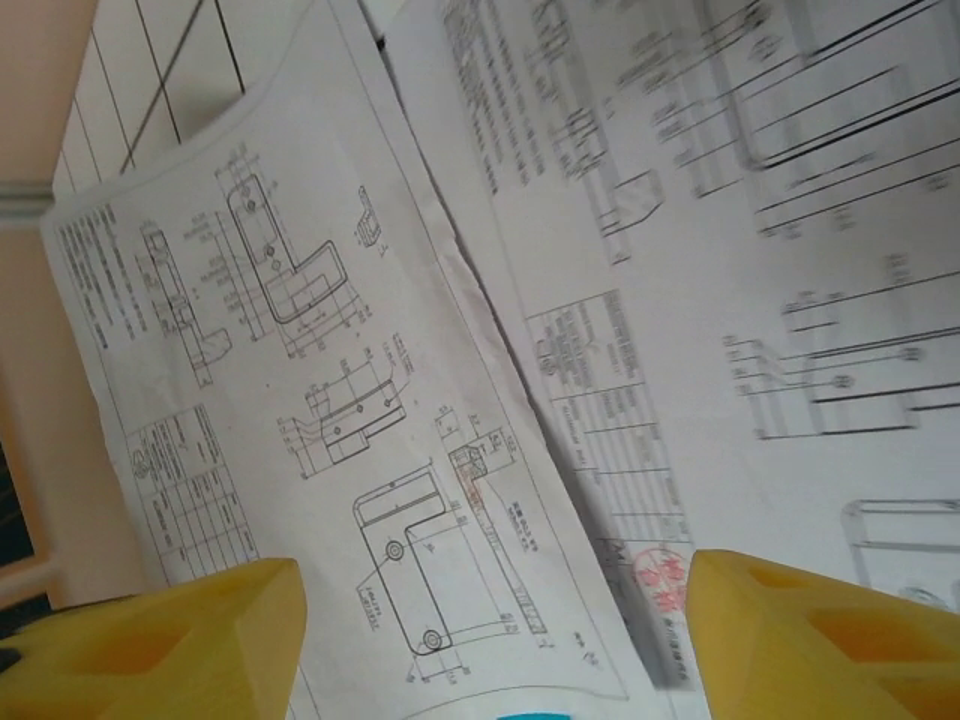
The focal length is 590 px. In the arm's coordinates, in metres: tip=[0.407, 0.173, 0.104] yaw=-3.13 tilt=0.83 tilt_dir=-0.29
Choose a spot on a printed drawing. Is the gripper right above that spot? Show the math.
Printed drawing: pixel (872, 368)
Where the gripper would land: (740, 437)
Error right in the picture ≈ 0.027 m
Error up in the picture ≈ 0.023 m
Picture right, in the arm's axes = (cos(yaw), sin(yaw)) = (cos(-3.13), sin(-3.13)) = (-1.000, -0.012)
Picture up, in the arm's axes = (-sin(yaw), cos(yaw)) = (0.012, -1.000)
Move = error right * picture right + error up * picture up = 0.027 * (-1.000, -0.012) + 0.023 * (0.012, -1.000) = (-0.027, -0.023) m
New position = tip + move = (0.407, 0.173) + (-0.027, -0.023) = (0.380, 0.150) m
Distance to move = sqrt((-0.027)^2 + (-0.023)^2) = 0.035 m
Lined up (within 0.02 m)? 0.035 >= 0.02, so no
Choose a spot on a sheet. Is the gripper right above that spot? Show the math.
Sheet: pixel (305, 381)
Where the gripper would land: (740, 437)
Error right in the picture ≈ -0.198 m
Error up in the picture ≈ -0.017 m (measured parallel to the ground, though from here the point appears above the landing spot)
Picture right, in the arm's axes = (cos(yaw), sin(yaw)) = (cos(-3.13), sin(-3.13)) = (-1.000, -0.012)
Picture up, in the arm's axes = (-sin(yaw), cos(yaw)) = (0.012, -1.000)
Move = error right * picture right + error up * picture up = -0.198 * (-1.000, -0.012) + (-0.017) * (0.012, -1.000) = (0.198, 0.019) m
New position = tip + move = (0.407, 0.173) + (0.198, 0.019) = (0.605, 0.192) m
Distance to move = sqrt(0.198^2 + 0.019^2) = 0.199 m
Lined up (within 0.02 m)? 0.199 >= 0.02, so no
